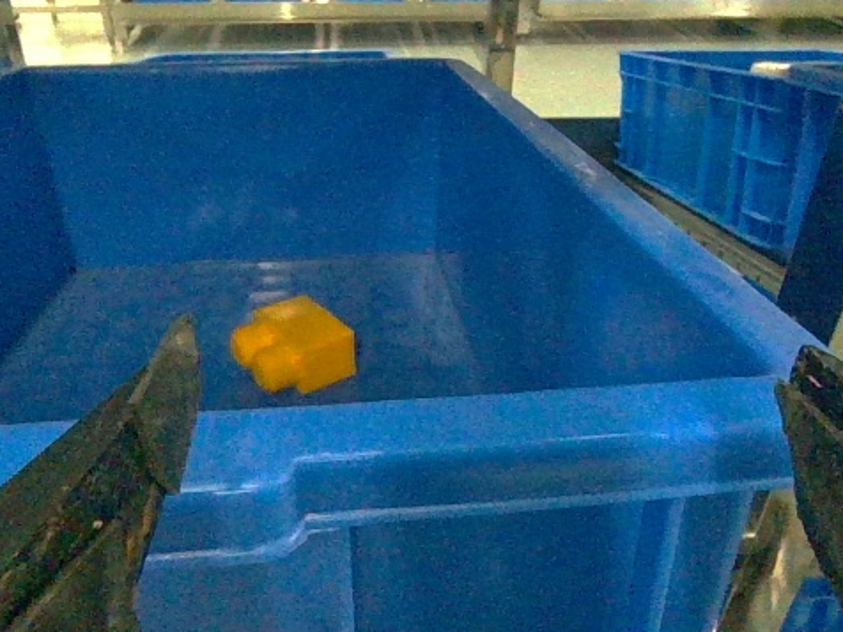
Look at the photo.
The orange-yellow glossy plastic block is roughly 7 centimeters across.
